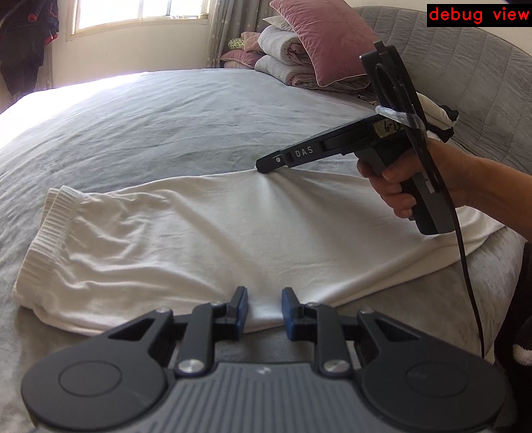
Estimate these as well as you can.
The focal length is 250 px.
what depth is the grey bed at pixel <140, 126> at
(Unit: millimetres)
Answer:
375 mm
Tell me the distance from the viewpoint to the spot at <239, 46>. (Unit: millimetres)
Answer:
1707 mm
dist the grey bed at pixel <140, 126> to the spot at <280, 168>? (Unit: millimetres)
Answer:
282 mm
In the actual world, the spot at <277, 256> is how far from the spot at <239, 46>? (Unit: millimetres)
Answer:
2256 mm
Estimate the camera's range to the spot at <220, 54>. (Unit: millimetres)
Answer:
1881 mm
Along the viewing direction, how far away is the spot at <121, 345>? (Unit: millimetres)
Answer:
62 mm
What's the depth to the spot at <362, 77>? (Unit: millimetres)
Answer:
1035 mm
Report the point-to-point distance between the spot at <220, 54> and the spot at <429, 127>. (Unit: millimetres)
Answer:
2143 mm
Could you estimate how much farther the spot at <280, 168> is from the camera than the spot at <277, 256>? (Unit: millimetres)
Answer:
94 mm
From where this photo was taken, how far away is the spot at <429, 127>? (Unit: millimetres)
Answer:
521 mm
